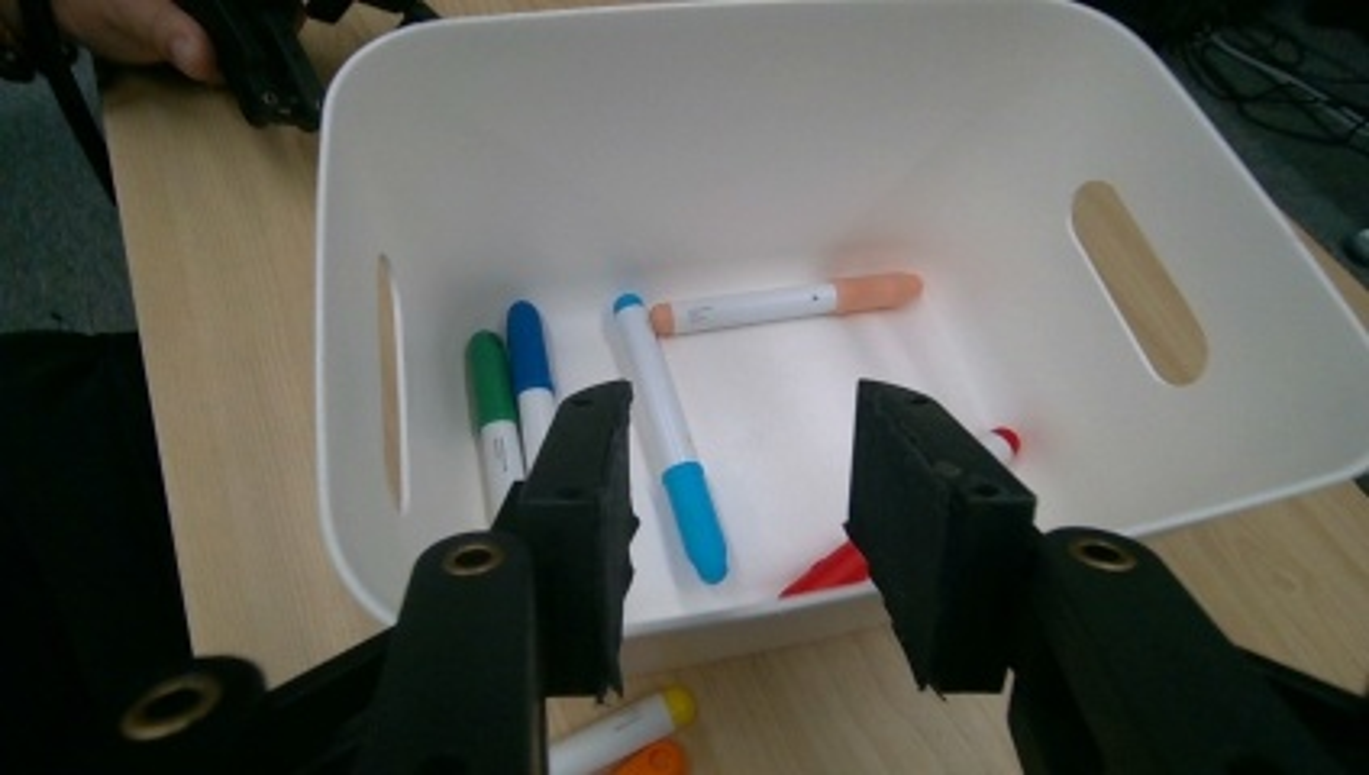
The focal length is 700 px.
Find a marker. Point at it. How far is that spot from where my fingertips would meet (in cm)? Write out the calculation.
Where the fingertips would meet: at (738, 429), depth ≈ 11.2 cm
Marker: at (682, 473), depth ≈ 28.0 cm
Ahead = object depth - fingertip depth = 28.0 - 11.2 = 16.8 cm
Right of the fingertips ≈ -0.9 cm
Down from the fingertips ≈ 2.7 cm
Distance = √(ahead² + right² + down²) = √(16.8² + (-0.9)² + 2.7²) = 17.0 cm
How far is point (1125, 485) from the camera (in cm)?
25.7
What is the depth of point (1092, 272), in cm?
26.3
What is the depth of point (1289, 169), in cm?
142.2
